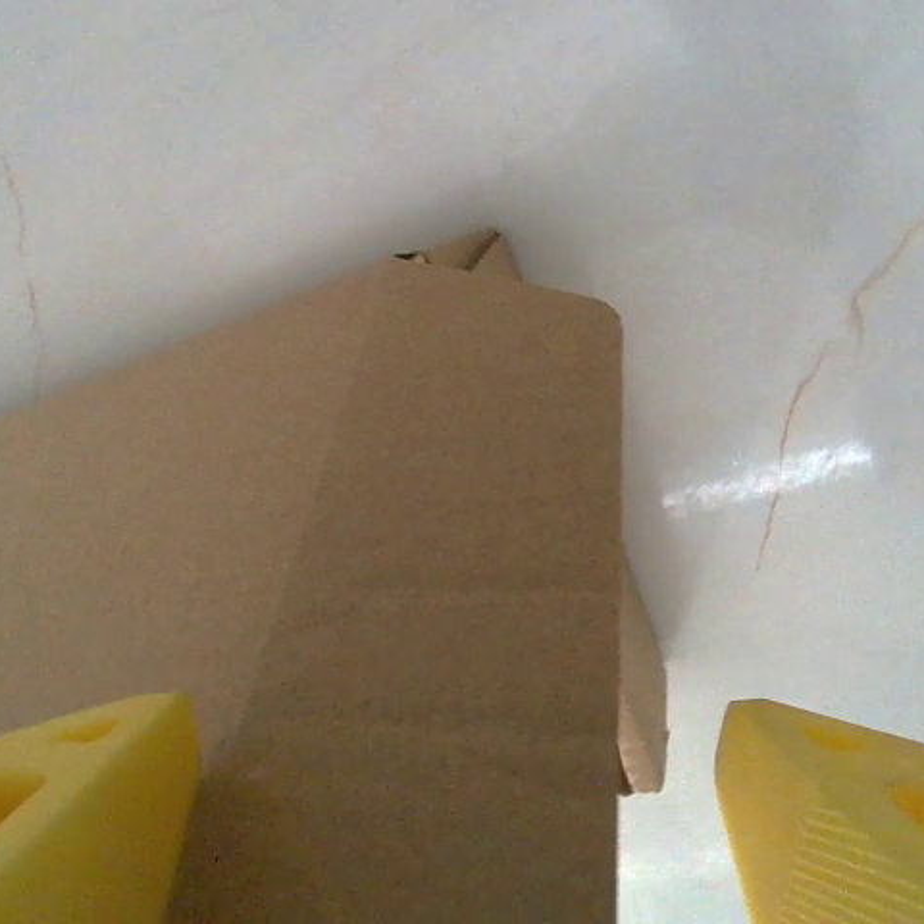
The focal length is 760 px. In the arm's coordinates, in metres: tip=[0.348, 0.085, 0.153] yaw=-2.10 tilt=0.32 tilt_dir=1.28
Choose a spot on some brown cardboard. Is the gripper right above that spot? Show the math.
Brown cardboard: pixel (432, 451)
Spot straight below the gripper: (457, 732)
Error right in the image ≈ -0.017 m
Error up in the image ≈ 0.017 m
Image right, in the arm's axes = (cos(yaw), sin(yaw)) = (cos(-2.10), sin(-2.10)) = (-0.505, -0.863)
Image up, in the arm's axes = (-sin(yaw), cos(yaw)) = (0.863, -0.505)
Move = error right × image right + error up × image up = -0.017 × (-0.505, -0.863) + 0.017 × (0.863, -0.505) = (0.023, 0.006) m
New position = tip + move = (0.348, 0.085) + (0.023, 0.006) = (0.371, 0.091) m
Length of the move = √(0.023² + 0.006²) = 0.024 m
Lined up (within 0.02 m)? 0.024 ≥ 0.02, so no
